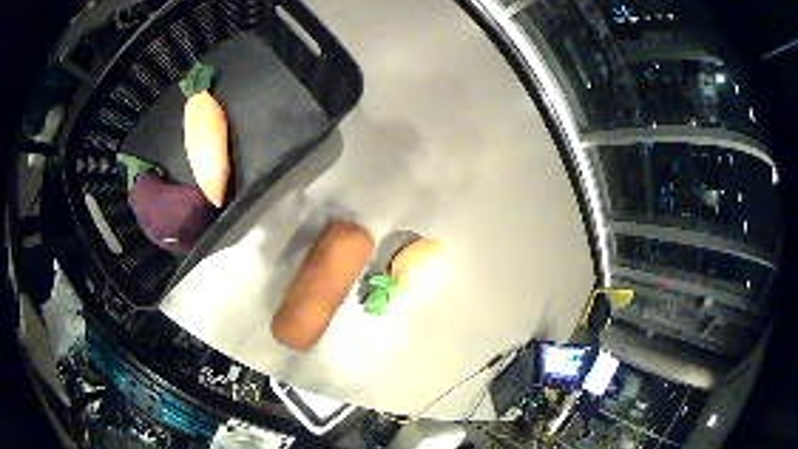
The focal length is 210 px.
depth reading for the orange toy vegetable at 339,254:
276 millimetres.
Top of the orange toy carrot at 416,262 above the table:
84 millimetres.
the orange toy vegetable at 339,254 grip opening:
74 millimetres.
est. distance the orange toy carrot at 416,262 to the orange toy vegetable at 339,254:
120 millimetres.
